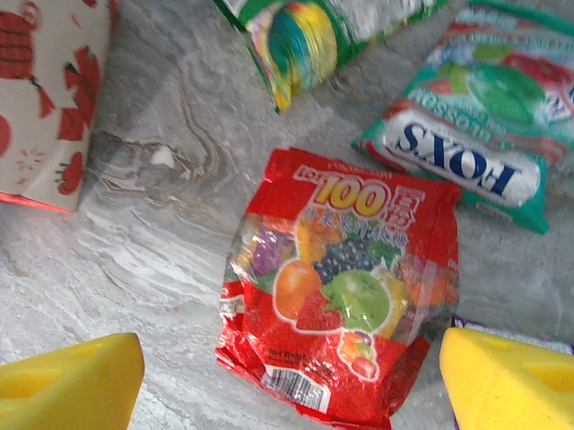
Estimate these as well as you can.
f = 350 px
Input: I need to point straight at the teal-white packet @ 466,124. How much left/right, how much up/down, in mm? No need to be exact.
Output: 116 to the right; 29 up
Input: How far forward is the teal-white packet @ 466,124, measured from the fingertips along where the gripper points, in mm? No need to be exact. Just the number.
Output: 160
